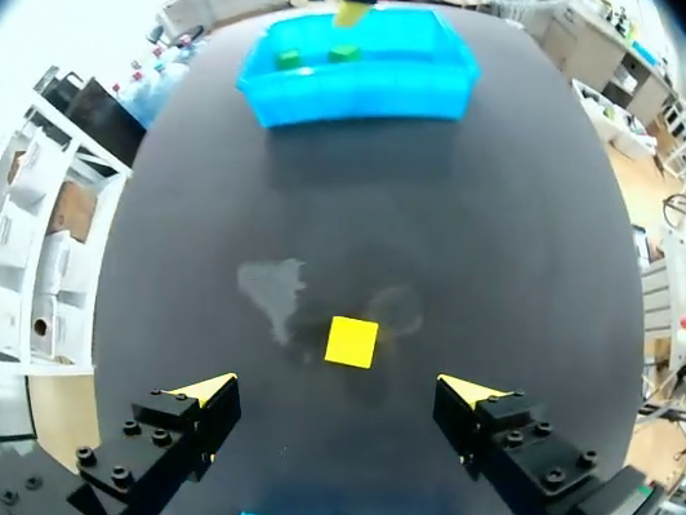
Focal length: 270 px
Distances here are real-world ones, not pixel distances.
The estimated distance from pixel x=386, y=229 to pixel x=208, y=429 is 19.2 centimetres.
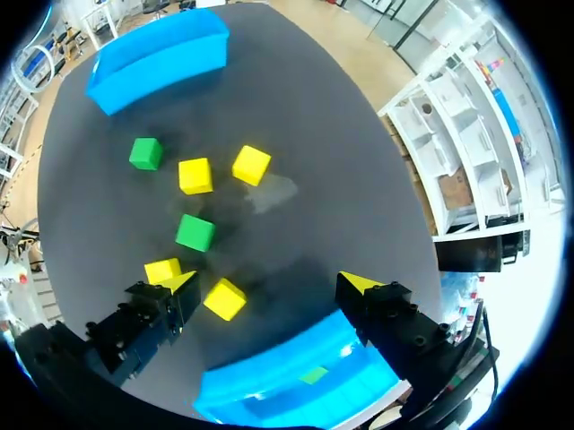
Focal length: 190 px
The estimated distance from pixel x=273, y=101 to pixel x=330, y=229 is 19.1 centimetres.
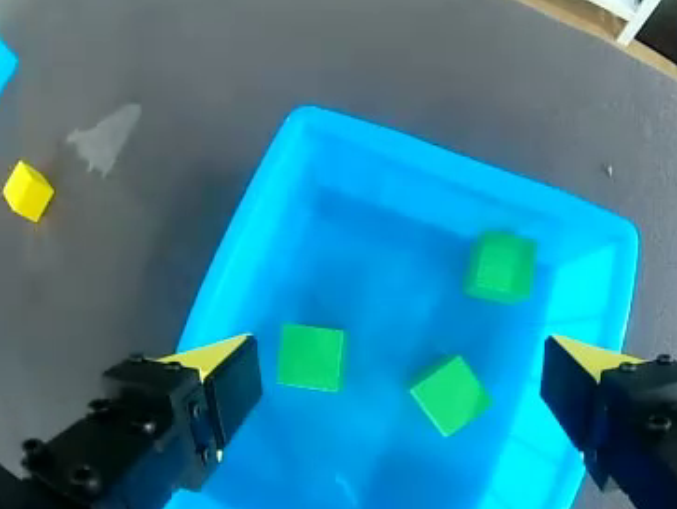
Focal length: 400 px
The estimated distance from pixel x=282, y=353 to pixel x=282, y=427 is 5.7 centimetres.
